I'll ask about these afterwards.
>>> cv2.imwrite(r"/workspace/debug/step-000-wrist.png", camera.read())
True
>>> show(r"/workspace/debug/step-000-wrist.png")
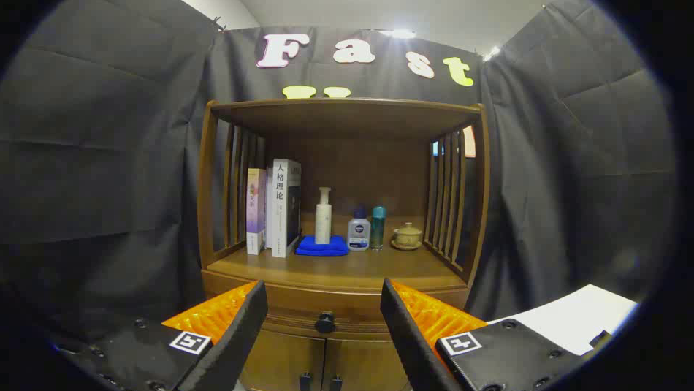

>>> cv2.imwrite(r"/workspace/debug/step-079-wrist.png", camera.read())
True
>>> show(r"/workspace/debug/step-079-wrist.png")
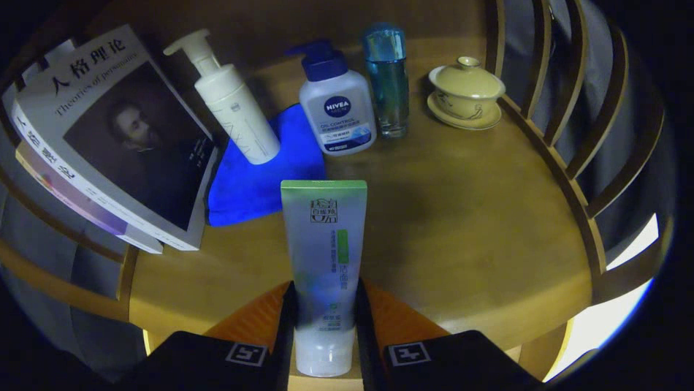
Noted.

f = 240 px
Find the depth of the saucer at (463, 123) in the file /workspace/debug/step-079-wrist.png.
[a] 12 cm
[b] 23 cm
b
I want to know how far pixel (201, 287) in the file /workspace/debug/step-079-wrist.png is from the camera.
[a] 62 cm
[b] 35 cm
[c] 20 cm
c
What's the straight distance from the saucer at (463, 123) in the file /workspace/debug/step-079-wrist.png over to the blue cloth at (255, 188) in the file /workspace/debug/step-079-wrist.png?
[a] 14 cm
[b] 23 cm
b
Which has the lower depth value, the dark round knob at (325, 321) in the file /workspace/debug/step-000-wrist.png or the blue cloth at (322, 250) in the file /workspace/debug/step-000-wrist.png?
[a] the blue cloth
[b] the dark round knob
b
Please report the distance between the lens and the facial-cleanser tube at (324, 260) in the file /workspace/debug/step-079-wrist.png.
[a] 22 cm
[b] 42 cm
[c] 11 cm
c
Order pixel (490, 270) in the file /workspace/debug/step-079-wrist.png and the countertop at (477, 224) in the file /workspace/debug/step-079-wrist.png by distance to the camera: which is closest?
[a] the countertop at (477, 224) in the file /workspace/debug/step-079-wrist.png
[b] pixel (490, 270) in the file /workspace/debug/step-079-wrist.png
b
